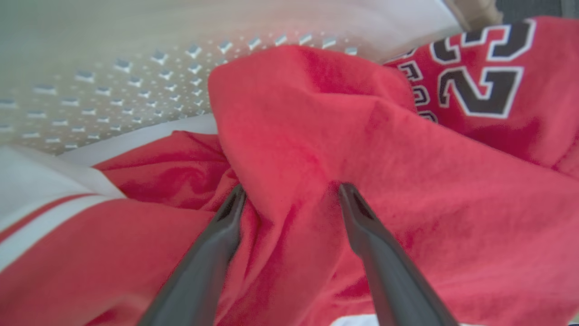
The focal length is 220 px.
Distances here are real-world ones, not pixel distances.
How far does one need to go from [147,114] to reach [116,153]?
0.03 metres

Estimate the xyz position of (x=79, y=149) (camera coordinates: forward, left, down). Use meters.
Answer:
(0.122, 0.119, -0.013)

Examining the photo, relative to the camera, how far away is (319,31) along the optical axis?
0.308ft

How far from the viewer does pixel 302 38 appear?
0.10m

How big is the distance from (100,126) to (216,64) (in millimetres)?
71

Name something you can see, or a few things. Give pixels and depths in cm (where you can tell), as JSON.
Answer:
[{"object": "clothing", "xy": [316, 113]}, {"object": "basket", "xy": [136, 81], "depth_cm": 9.4}]

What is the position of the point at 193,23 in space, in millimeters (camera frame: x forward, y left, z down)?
(76, 33, -52)

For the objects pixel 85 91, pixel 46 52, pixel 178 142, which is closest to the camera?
pixel 46 52

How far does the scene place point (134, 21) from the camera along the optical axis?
0.220 ft

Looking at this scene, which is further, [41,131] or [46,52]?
[41,131]

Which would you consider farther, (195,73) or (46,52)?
(195,73)

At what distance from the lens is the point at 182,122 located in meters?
0.14

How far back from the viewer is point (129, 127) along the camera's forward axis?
0.409 feet

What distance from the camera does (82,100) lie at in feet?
0.29

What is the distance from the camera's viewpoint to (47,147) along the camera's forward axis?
10.8cm

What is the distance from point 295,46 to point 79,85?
0.09 m

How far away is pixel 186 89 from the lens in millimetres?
112
